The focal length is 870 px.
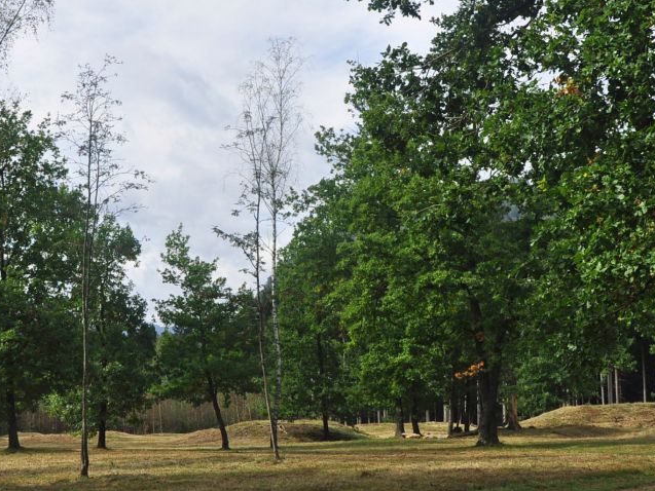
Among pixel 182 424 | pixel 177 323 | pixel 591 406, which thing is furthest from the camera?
pixel 182 424

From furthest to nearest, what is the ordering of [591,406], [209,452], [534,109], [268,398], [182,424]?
[182,424]
[591,406]
[209,452]
[268,398]
[534,109]

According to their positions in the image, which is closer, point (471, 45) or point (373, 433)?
point (471, 45)

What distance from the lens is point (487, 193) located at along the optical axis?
17.0 meters

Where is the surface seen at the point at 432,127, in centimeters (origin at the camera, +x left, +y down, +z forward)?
(-223, -253, 1868)

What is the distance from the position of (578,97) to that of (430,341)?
80.1 feet

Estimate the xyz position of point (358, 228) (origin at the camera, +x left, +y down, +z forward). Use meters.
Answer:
(-1.43, -0.84, 41.48)

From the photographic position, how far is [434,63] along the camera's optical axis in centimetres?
1907

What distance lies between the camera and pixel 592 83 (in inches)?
607

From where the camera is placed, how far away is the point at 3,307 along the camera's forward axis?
4277 cm

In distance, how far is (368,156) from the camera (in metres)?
20.2

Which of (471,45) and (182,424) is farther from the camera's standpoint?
(182,424)

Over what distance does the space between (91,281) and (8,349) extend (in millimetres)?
5577

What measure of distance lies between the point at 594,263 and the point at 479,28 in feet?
21.1

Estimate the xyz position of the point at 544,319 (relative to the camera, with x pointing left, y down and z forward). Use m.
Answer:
(-4.71, 1.60, 19.39)

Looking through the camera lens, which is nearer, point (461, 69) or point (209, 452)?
point (461, 69)

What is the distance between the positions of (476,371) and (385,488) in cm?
1691

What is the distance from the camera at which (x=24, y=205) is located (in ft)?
147

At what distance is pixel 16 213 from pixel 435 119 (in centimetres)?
3327

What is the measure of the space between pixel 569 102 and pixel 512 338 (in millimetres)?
23499

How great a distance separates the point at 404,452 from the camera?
36628 millimetres

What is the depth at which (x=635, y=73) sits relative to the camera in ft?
47.1

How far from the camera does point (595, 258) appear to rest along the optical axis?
15.2 metres
